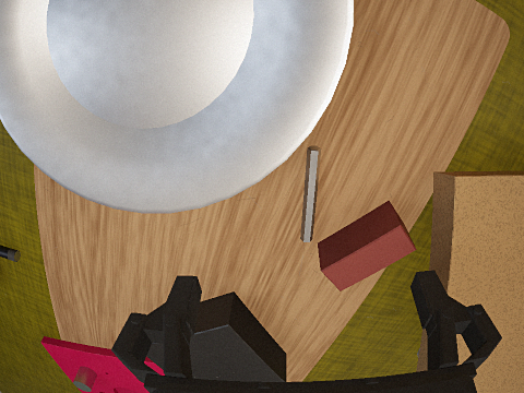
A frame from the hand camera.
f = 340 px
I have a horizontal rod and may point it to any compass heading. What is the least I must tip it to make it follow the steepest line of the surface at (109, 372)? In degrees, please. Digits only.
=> 0
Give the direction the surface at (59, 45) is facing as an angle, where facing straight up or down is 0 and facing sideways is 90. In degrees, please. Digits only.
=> 0
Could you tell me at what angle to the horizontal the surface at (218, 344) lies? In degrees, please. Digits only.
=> 0
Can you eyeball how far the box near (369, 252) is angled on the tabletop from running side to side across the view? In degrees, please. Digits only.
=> 39
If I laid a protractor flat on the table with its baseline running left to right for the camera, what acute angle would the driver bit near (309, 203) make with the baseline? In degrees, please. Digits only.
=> 90
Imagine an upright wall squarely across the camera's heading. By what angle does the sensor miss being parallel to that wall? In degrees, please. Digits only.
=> 60
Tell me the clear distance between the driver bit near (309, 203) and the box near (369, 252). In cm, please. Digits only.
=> 0.6
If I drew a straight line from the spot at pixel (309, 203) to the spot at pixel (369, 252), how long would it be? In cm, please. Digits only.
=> 4.6
